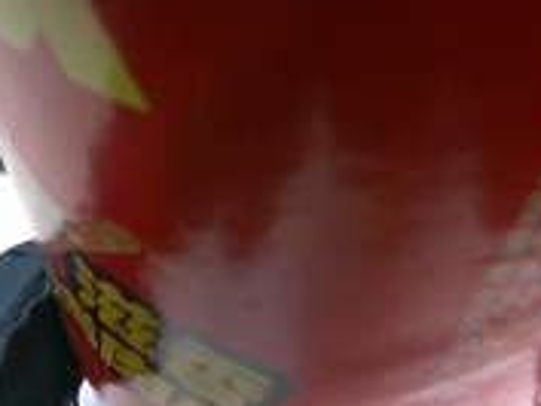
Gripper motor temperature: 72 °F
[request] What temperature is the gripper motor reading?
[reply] The gripper motor reads 72 °F.
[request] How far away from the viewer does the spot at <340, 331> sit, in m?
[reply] 0.051
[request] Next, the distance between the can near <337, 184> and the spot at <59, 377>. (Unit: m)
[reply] 0.060
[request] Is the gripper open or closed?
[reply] Can't tell from this view
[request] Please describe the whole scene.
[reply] A shiny red surface with pale reflections fills most of the blurry view. It has a yellow-green pointed shape at the upper left and yellow characters on dark patches near the bottom. A dark object and some bright background show at the left edge.
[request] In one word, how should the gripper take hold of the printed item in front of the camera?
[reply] Gently
